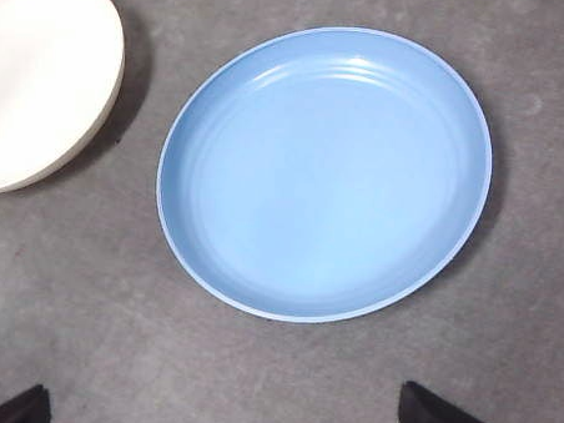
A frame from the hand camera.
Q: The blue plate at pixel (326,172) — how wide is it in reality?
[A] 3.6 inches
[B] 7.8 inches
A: B
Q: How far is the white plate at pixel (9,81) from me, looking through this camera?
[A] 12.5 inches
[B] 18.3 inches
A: B
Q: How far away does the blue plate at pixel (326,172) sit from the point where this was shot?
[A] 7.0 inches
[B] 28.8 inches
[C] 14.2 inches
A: C
